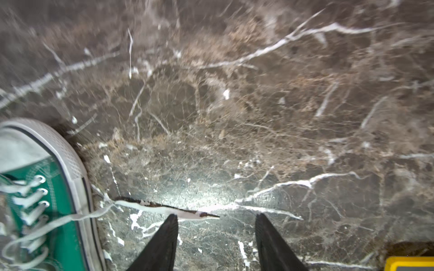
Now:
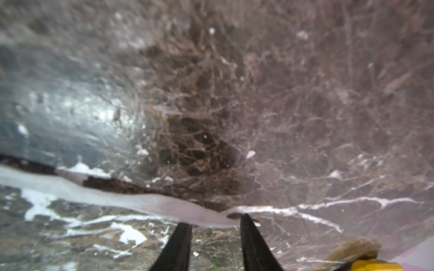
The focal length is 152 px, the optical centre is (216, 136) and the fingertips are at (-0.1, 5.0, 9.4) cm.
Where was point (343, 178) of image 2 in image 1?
[245, 176]
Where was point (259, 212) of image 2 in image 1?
[216, 210]
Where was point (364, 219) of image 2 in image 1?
[308, 201]
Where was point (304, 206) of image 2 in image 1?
[239, 200]
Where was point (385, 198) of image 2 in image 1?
[300, 179]
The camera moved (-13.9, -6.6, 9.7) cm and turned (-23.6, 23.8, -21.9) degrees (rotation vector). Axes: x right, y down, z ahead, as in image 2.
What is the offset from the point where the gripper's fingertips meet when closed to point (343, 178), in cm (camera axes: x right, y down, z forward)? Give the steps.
Same point in image 1: (245, 176)
Lens distortion: small
Without the rotation = (245, 176) rotated by (23.6, -23.8, 21.9) degrees = (177, 109)
Shift in x = 177 - 343 = -166 px
Pixels from centre = 177 - 216 = -39 px
Depth = (focal length × move right - pixels from centre × move ahead) / shift = (152 × (-13.9) - (-39) × 9.7) / (-166) = (-2112.8 - (-378.3)) / (-166) = -1734.5 / (-166) = 10.4 cm
Right of the camera ≈ 8.7 cm
Down from the camera ≈ 2.7 cm
From the fingertips = (right, down, depth) - fingertips = (8.7, 2.7, 10.4) - (-0.1, 5.0, 9.4) = (8.8, -2.3, 1.0) cm
Is that point where the fingertips would close? no
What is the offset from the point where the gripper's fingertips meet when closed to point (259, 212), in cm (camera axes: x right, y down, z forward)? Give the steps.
Same point in image 1: (216, 210)
Lens distortion: small
Without the rotation = (216, 210) rotated by (23.6, -23.8, 21.9) degrees = (136, 129)
Shift in x = 136 - 259 = -123 px
Pixels from centre = 136 - 216 = -80 px
Depth = (focal length × move right - pixels from centre × move ahead) / shift = (152 × (-13.9) - (-80) × 9.7) / (-123) = (-2112.8 - (-776)) / (-123) = -1336.8 / (-123) = 10.9 cm
Right of the camera ≈ 3.1 cm
Down from the camera ≈ 5.1 cm
From the fingertips = (right, down, depth) - fingertips = (3.1, 5.1, 10.9) - (-0.1, 5.0, 9.4) = (3.2, 0.1, 1.5) cm
Is that point where the fingertips would close? maybe
